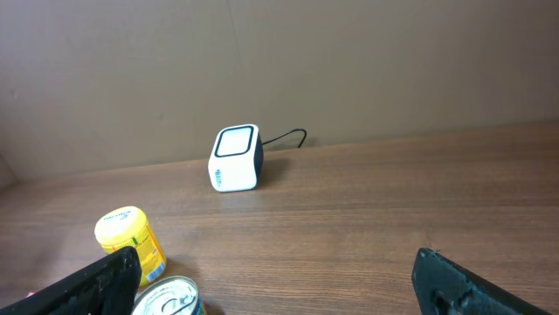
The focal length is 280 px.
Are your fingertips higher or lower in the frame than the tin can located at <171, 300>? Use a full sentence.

In the frame, the fingertips appear higher than the tin can located at <171, 300>.

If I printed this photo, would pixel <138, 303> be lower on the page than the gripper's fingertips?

Yes.

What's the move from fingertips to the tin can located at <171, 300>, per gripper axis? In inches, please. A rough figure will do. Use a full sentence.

Move the gripper 4 inches left, 7 inches down and 5 inches forward.

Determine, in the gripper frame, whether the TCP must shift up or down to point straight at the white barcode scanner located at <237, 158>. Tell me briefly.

Move down.

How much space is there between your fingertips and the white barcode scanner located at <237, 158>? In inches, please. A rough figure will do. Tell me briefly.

About 17 inches from the white barcode scanner located at <237, 158>.

